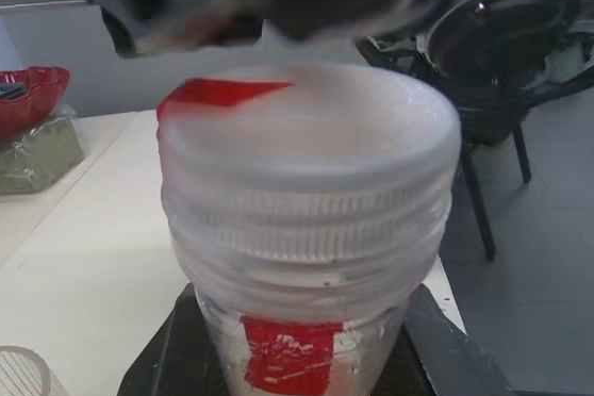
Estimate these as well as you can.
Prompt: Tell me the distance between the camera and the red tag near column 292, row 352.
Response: 5.6 cm

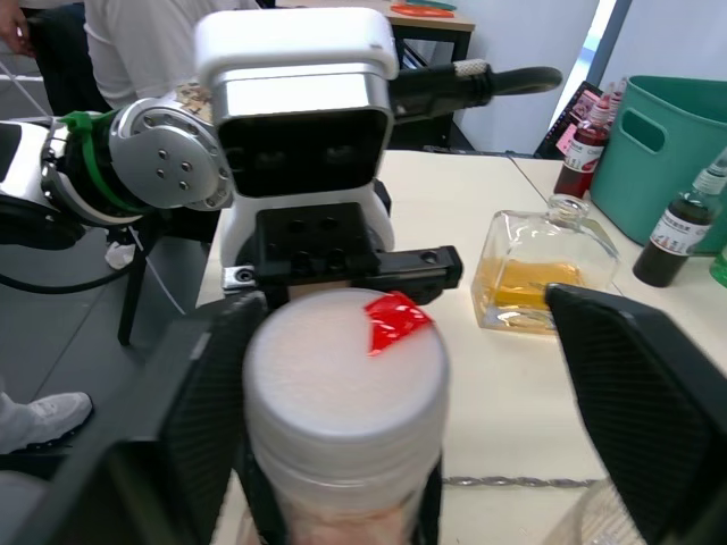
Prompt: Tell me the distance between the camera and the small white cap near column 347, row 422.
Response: 7.3 cm

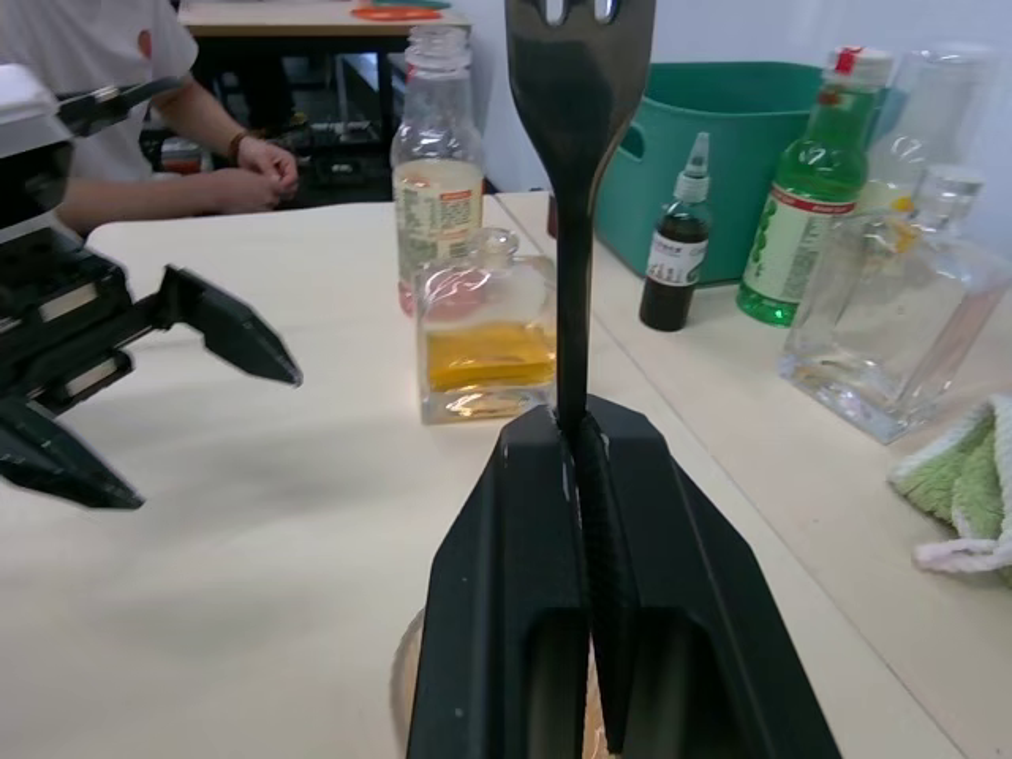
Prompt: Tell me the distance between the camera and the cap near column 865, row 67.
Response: 39.7 cm

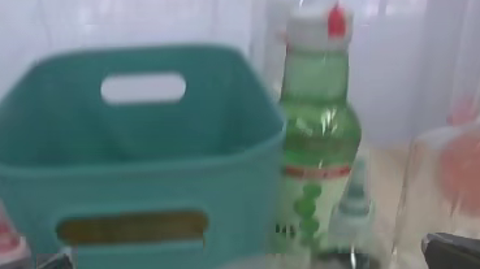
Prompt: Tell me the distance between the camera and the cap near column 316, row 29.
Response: 31.0 cm

